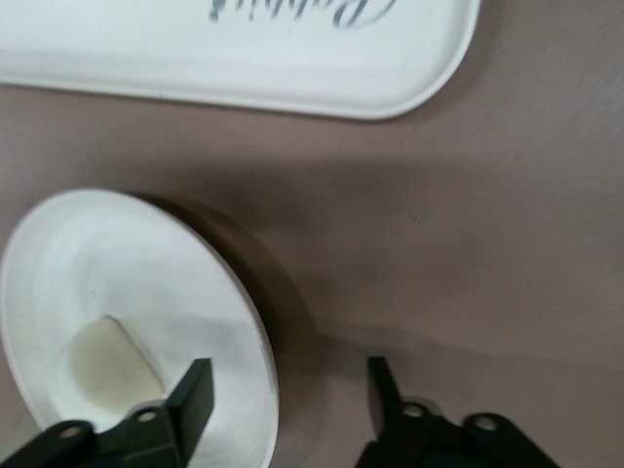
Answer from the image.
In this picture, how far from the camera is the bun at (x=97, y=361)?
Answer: 206 mm
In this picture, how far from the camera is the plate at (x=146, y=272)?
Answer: 205 mm
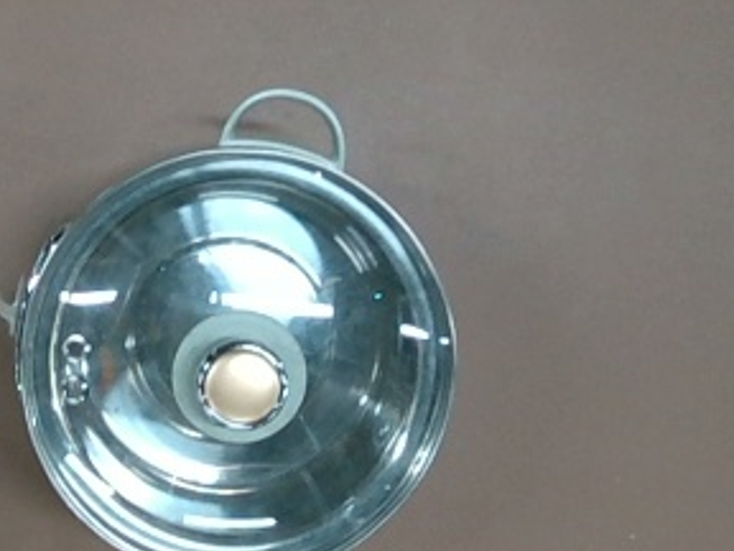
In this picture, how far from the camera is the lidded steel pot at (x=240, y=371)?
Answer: 492 mm
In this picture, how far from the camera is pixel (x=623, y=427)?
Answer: 725 mm
